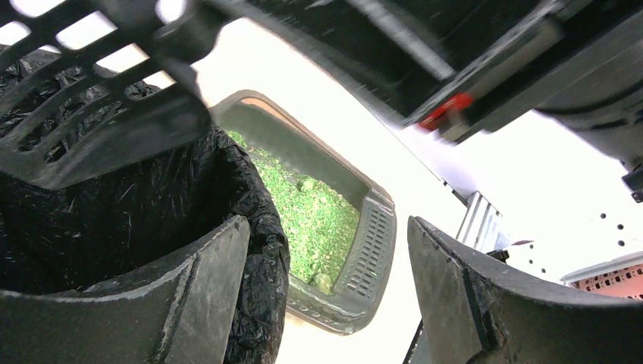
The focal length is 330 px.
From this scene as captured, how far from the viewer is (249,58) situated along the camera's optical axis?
684mm

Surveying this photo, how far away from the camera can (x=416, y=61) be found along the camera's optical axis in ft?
0.344

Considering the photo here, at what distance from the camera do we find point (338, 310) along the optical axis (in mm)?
399

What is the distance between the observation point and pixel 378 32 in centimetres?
9.8

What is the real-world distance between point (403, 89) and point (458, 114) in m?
0.020

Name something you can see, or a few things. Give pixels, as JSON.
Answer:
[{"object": "scoop", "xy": [92, 113]}]

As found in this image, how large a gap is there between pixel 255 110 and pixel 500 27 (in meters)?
0.444

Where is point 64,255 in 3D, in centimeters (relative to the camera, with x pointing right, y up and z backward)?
(-18.1, -5.0, -22.3)

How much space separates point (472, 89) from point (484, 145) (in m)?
0.743

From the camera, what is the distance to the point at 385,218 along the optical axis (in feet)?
1.734

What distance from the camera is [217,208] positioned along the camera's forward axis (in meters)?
0.211

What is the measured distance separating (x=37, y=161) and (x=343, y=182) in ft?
1.493

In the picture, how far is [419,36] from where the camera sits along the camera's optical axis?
0.096m

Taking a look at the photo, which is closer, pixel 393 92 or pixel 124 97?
pixel 393 92

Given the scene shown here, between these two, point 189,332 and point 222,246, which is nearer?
point 189,332

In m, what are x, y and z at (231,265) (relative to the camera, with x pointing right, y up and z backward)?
(-0.036, -0.031, -0.122)

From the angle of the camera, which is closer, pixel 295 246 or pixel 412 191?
pixel 295 246

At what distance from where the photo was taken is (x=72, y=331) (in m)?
0.050
